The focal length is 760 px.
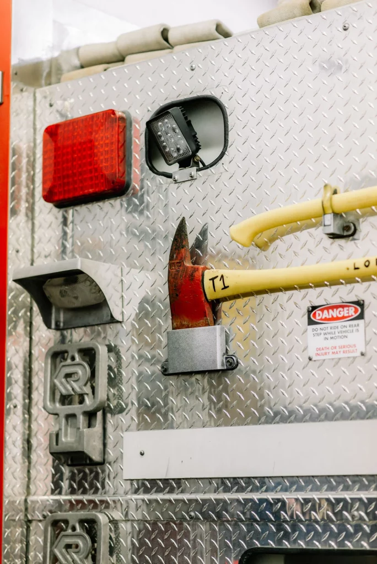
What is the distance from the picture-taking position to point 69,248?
9.62 feet

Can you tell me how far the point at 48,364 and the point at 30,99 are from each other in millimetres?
1130

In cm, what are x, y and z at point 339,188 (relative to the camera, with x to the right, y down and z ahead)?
(48, -30, 240)

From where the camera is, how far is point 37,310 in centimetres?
294

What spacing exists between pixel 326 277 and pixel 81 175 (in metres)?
1.08

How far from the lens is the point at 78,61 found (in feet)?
10.7

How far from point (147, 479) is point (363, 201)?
1166mm

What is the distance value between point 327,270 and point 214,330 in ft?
1.41

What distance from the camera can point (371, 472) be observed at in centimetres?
219

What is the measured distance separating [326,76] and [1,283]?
1.46m

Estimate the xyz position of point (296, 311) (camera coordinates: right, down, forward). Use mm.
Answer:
(344, 94, 2402)

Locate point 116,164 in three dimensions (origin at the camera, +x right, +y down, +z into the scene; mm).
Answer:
(-268, -432, 2795)

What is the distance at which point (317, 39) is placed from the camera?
8.30ft

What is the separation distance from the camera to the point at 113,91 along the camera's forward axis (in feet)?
9.74

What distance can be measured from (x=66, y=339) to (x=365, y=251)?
3.87 feet

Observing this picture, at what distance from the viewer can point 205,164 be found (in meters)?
2.73

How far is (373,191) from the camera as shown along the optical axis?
2.25m

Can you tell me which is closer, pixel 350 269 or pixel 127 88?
pixel 350 269

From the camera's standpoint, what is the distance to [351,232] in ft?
7.68

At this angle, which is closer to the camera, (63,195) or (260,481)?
(260,481)
